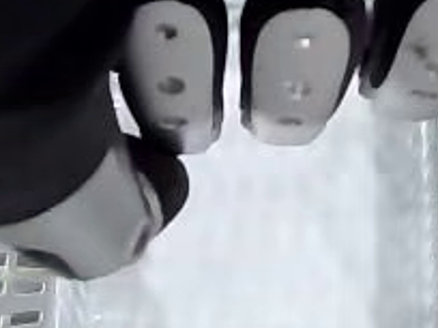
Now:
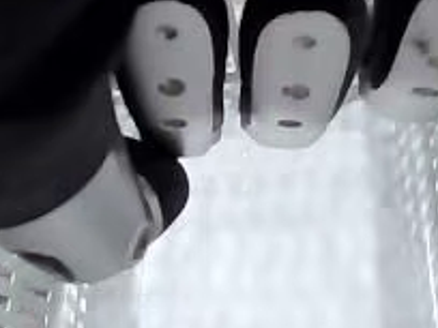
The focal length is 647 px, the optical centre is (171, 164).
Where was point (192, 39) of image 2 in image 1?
on the gripper
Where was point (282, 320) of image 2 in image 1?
[258, 234]
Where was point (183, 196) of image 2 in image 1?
on the gripper
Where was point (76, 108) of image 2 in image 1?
on the gripper
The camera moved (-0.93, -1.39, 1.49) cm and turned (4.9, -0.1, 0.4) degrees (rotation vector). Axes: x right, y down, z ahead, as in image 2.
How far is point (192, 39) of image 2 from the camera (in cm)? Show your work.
In image 1: it moves with the camera, so can't triangulate
Depth by eye: about 8.7 cm
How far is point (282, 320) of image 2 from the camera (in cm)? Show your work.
In image 1: (258, 234)
Lens distortion: small
Corrected for the turn = (258, 234) rotated by (-4.9, 0.1, -0.4) degrees = (261, 290)
Shift in y = 290 - 320 = -30 px
Pixels from centre = 290 - 164 = 126 px
Depth = (focal length * move down - pixels from centre * move ahead) / shift = (647 * (-1.39) - 126 * 1.49) / (-30) = (-899.33 - 187.74) / (-30) = -1087.07 / (-30) = 36.2 cm
